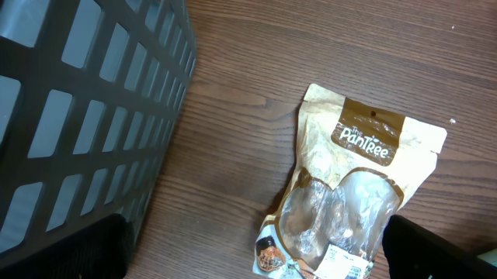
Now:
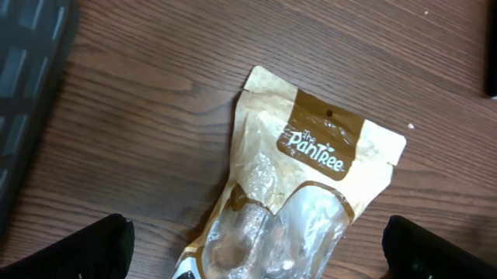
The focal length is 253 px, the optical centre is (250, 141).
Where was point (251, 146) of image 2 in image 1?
[312, 139]
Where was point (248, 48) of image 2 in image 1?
[304, 71]
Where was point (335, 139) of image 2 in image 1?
[380, 132]
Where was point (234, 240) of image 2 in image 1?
[302, 211]
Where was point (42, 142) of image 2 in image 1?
[172, 144]
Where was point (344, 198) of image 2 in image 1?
[393, 181]
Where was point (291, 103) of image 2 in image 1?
[340, 107]
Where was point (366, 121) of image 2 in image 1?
[406, 118]
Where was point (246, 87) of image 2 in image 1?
[305, 99]
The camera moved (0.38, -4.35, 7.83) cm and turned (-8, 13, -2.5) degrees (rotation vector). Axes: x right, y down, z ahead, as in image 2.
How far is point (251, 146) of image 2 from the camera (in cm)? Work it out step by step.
Same point in image 1: (312, 139)
Lens distortion: small
Corrected for the turn = (312, 139) rotated by (8, -13, 2.5) degrees = (254, 105)
Shift in y = 105 - 146 = -41 px
Pixels from centre = 105 - 141 = -36 px
Depth = (focal length * move down - pixels from centre * move ahead) / shift = (253 * (-4.35) - (-36) * 7.83) / (-41) = (-1100.55 - (-281.88)) / (-41) = -818.67 / (-41) = 20.0 cm
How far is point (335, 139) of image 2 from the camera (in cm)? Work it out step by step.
Same point in image 1: (380, 132)
Lens distortion: small
Corrected for the turn = (380, 132) rotated by (8, -13, 2.5) degrees = (316, 102)
Shift in y = 102 - 139 = -37 px
Pixels from centre = 102 - 141 = -39 px
Depth = (focal length * move down - pixels from centre * move ahead) / shift = (253 * (-4.35) - (-39) * 7.83) / (-37) = (-1100.55 - (-305.37)) / (-37) = -795.18 / (-37) = 21.5 cm
